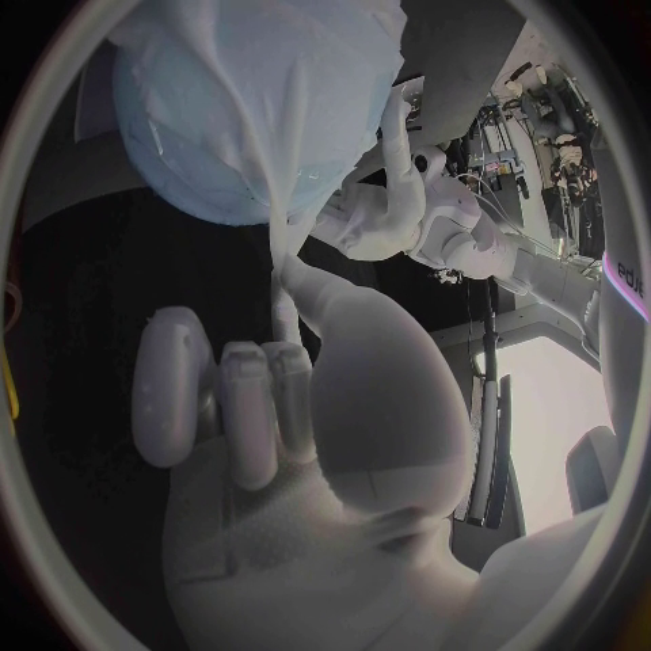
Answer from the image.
Could you estimate how far pixel [370, 204] is from the camera? 19.8 centimetres
What's the depth of pixel [417, 200] in this frame? 15.8 centimetres
does the camera sit more than 10 centimetres from pixel [437, 176]
Reply YES or NO. YES
Determine the additional camera distance of pixel [414, 311] over pixel [421, 155]. 241.8 centimetres
Estimate the distance between the camera and pixel [406, 186]. 14.9 centimetres
Compute the depth of pixel [436, 160] in camera coordinates. 16.2 centimetres
